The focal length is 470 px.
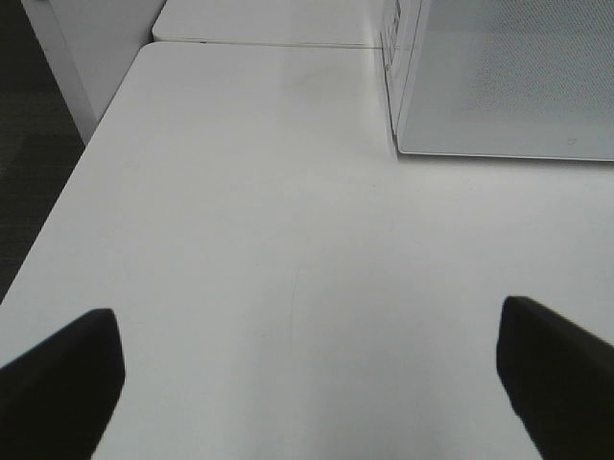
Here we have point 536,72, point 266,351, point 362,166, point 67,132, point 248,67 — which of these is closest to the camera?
point 266,351

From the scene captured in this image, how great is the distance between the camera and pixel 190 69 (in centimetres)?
65.5

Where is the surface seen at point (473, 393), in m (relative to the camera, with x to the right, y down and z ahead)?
(0.124, 0.136, 0.353)

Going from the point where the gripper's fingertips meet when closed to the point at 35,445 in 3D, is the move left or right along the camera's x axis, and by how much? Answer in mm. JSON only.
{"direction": "left", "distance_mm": 48}

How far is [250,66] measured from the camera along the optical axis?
66.0cm

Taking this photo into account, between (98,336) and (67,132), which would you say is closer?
(98,336)

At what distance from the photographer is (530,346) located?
105 mm

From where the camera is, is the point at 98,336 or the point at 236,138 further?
the point at 236,138

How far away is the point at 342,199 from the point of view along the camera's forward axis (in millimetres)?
488

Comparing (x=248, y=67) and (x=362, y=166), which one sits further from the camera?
(x=248, y=67)

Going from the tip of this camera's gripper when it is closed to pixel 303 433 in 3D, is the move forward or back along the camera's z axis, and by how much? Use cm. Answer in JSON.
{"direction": "forward", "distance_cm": 21.2}

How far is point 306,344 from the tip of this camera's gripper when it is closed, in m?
0.269

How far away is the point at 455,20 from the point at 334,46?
318 millimetres

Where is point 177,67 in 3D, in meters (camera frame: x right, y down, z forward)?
(-0.176, -0.196, 0.659)

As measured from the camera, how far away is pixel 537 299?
1.337ft

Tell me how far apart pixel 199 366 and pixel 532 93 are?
38.8cm

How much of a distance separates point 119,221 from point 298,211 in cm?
17.6

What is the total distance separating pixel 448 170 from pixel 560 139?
0.114 metres

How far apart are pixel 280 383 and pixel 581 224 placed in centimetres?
32.8

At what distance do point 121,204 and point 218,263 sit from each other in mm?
130

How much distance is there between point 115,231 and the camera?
458 mm

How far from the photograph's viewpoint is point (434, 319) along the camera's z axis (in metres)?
0.394

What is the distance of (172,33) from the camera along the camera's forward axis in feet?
2.371

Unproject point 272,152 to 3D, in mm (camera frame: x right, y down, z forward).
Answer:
(-37, -64, 537)

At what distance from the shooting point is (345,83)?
631mm

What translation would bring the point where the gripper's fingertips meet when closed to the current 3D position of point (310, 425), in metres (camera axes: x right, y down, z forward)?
(0.004, 0.122, 0.216)

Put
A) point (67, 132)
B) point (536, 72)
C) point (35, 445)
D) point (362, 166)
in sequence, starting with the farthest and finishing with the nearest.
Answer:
point (67, 132) → point (362, 166) → point (536, 72) → point (35, 445)
